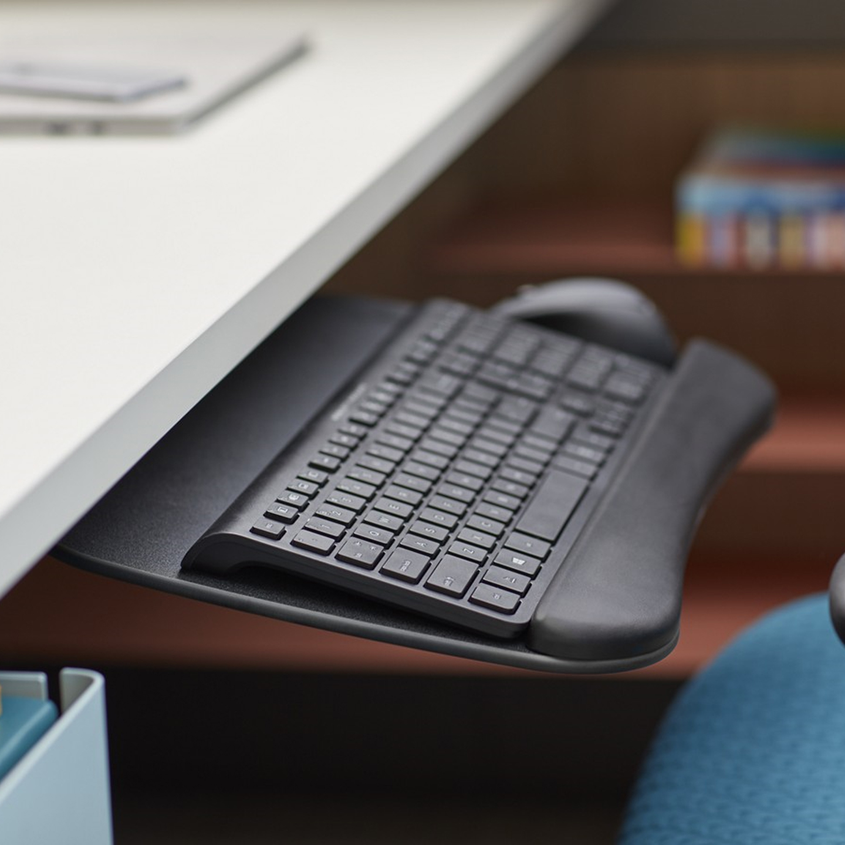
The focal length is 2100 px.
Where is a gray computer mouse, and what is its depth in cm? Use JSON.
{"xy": [597, 315], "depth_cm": 132.4}
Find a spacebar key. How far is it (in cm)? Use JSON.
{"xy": [552, 505], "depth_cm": 104.1}
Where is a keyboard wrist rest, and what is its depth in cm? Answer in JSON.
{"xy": [653, 513], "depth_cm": 104.9}
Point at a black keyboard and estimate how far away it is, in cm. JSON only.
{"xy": [446, 469], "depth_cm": 104.9}
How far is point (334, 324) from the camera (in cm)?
123.0
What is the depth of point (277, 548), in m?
0.943
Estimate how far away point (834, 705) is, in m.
1.203
